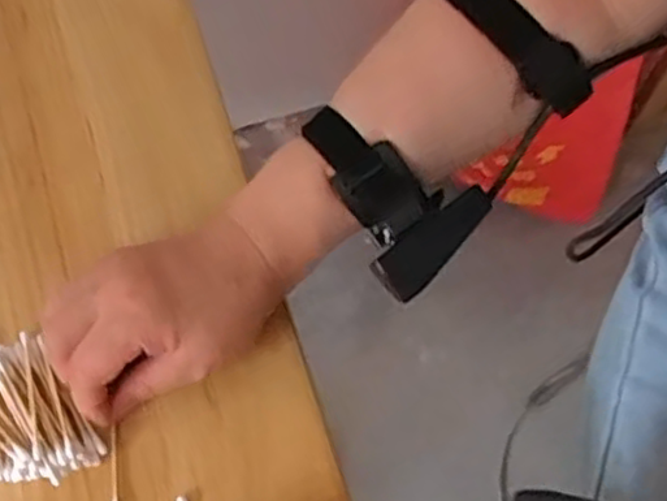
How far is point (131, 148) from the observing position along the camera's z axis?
20.09 inches

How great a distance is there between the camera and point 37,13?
1.828 feet

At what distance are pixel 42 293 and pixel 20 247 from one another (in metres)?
0.032

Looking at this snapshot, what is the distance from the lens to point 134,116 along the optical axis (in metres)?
0.519

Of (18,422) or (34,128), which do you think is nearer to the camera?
(18,422)

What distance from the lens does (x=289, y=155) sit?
438 mm

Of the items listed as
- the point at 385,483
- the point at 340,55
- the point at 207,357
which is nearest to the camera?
the point at 207,357

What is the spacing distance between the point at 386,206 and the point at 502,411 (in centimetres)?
60.3

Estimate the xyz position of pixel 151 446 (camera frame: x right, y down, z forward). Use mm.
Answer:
(-96, 103, 424)

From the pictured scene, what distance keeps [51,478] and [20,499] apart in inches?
0.85

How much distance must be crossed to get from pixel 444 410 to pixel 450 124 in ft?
2.023

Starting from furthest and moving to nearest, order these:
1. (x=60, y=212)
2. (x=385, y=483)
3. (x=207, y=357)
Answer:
(x=385, y=483)
(x=60, y=212)
(x=207, y=357)

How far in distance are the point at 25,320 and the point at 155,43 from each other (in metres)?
0.202

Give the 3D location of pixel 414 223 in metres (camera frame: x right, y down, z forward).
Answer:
(0.042, -0.014, 0.441)

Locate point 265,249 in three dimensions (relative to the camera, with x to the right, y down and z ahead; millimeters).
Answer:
(-34, -1, 413)

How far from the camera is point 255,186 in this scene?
1.432 feet

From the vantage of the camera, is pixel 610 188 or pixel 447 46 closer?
pixel 447 46

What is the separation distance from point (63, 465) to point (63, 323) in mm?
74

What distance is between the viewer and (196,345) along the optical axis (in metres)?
0.401

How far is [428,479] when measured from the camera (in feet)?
3.096

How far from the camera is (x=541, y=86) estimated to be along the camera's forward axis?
1.392 feet

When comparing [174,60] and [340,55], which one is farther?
[340,55]

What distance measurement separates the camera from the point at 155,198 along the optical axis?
1.636ft
